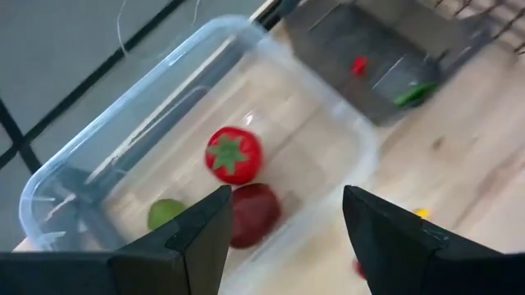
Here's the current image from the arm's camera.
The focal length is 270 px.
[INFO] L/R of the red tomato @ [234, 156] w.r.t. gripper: Left.
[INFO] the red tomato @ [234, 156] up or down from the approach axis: Down.
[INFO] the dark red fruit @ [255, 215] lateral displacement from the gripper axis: Left by 20 mm.
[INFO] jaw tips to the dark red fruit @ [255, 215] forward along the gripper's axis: 139 mm.
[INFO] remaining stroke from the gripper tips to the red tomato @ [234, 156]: 175 mm.
